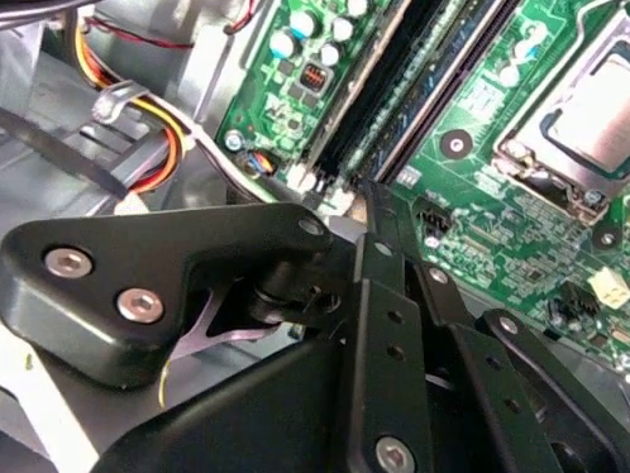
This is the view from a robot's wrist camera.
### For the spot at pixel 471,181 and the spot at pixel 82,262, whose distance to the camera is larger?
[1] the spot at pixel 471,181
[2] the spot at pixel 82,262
[1] the spot at pixel 471,181

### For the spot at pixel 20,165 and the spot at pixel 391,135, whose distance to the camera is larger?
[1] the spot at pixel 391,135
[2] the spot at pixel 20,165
[1] the spot at pixel 391,135

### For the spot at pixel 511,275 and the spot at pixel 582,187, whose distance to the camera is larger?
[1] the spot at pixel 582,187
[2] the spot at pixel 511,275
[2] the spot at pixel 511,275

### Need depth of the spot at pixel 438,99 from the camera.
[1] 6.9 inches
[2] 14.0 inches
[1] 6.9 inches

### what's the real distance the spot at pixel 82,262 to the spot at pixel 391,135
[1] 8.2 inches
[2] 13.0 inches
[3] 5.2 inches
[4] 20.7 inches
[3] 5.2 inches

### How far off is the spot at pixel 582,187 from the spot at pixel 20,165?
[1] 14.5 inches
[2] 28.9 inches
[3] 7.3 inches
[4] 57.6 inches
[3] 7.3 inches

